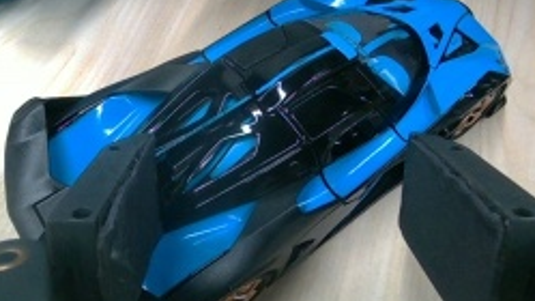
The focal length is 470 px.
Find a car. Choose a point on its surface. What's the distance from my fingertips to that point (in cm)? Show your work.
Where the fingertips would meet: pixel (276, 171), depth ≈ 11.4 cm
Car: pixel (282, 115), depth ≈ 11.4 cm
Forward = object depth − fingertip depth = 11.4 − 11.4 = 0.0 cm
Right of the fingertips ≈ 0.1 cm
Down from the fingertips ≈ -1.4 cm
Total distance = √(forward² + right² + down²) = √(0.0² + 0.1² + (-1.4)²) = 1.4 cm
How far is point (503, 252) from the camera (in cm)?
6.6
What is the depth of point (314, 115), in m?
0.12
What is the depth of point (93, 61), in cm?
16.7
